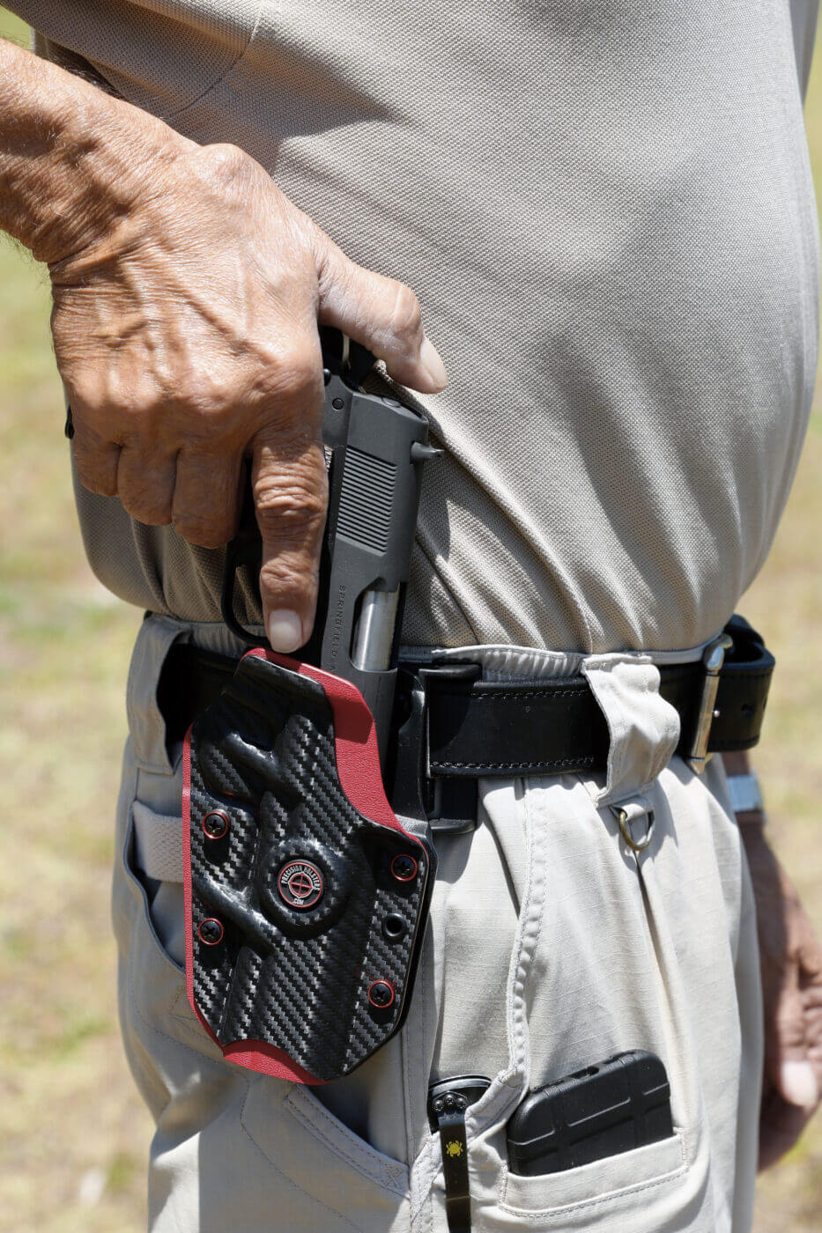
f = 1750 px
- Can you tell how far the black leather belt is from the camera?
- About 544 mm from the camera.
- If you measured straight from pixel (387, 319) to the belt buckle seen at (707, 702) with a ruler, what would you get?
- roughly 186 mm
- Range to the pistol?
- 524 mm, roughly.
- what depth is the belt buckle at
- Maybe 602 mm.
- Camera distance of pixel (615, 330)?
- I'd estimate 533 mm.
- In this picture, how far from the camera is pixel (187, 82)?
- That's 510 mm.
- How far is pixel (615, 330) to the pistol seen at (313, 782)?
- Approximately 165 mm.
